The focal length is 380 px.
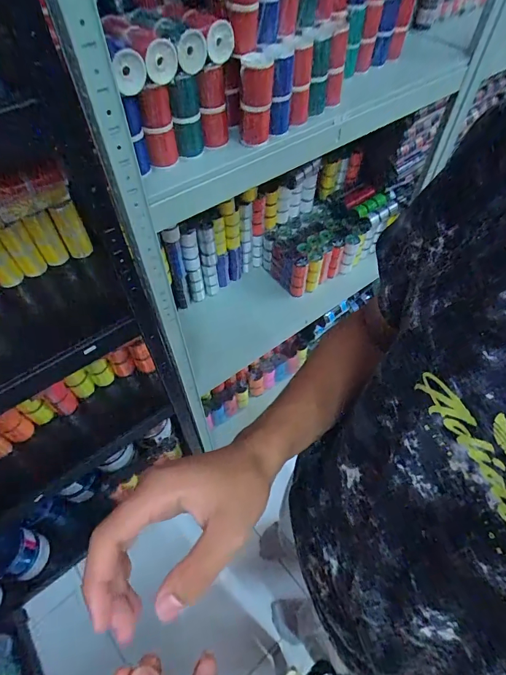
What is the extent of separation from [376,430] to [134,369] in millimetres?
757

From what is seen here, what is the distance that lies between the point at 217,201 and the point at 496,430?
498 millimetres

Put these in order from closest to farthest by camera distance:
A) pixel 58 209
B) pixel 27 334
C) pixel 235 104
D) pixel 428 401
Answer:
pixel 428 401 < pixel 235 104 < pixel 58 209 < pixel 27 334

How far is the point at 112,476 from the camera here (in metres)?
1.194

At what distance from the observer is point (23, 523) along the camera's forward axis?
42.29 inches

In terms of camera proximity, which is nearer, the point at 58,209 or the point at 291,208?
the point at 58,209

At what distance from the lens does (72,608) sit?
3.810ft

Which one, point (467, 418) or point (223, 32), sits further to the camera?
point (223, 32)

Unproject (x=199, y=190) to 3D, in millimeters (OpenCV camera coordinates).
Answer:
(-77, -212, 548)

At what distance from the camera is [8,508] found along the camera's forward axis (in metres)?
1.020

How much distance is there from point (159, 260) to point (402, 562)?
48.5cm

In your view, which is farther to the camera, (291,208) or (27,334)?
(291,208)

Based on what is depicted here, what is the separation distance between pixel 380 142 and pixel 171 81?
78.2cm

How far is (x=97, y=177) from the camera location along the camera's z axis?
507 mm

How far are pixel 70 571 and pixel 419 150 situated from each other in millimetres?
1653

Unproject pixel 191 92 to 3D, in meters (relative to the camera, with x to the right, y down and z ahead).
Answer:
(-0.082, -0.326, 0.507)

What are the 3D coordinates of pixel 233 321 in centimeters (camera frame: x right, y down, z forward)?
(-6.0, -4.9, 117.8)

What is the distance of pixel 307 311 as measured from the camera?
1247 millimetres

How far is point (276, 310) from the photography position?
1.220 meters

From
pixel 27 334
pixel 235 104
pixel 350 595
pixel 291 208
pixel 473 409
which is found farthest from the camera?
pixel 291 208

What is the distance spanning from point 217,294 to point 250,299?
115 millimetres

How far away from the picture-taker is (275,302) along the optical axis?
1210 mm

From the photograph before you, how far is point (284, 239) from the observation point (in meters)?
1.077
